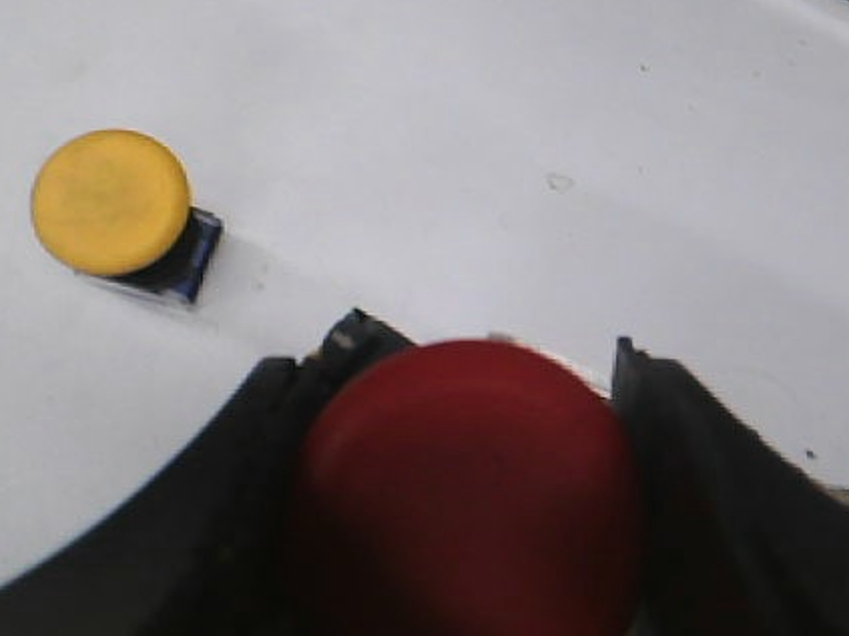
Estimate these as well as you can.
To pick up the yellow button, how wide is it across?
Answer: 3.7 cm
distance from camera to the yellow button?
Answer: 24.6 cm
